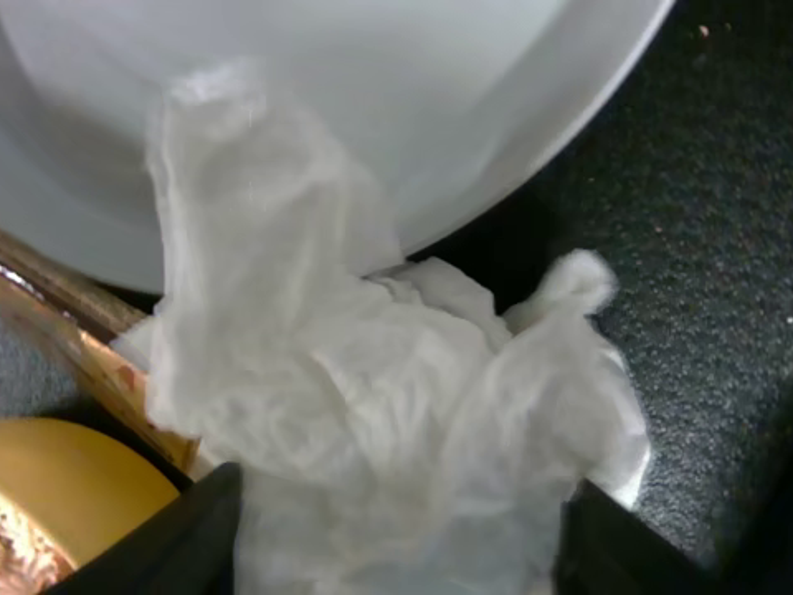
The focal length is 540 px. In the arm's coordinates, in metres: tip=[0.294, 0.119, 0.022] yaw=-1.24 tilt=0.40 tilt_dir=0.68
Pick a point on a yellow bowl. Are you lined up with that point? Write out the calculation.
Yellow bowl: at (88, 490)
Going straight down, the gripper lands at: (392, 492)
Error right in the picture ≈ -0.058 m
Error up in the picture ≈ -0.002 m
Picture right, in the arm's axes = (cos(yaw), sin(yaw)) = (cos(-1.24), sin(-1.24)) = (0.325, -0.946)
Picture up, in the arm's axes = (-sin(yaw), cos(yaw)) = (0.946, 0.325)
Move = error right * picture right + error up * picture up = -0.058 * (0.325, -0.946) + (-0.002) * (0.946, 0.325) = (-0.021, 0.054) m
Target = tip + move = (0.294, 0.119) + (-0.021, 0.054) = (0.273, 0.173) m
Length of the move = sqrt((-0.021)^2 + 0.054^2) = 0.058 m
Lined up (within 0.02 m)? 0.058 >= 0.02, so no
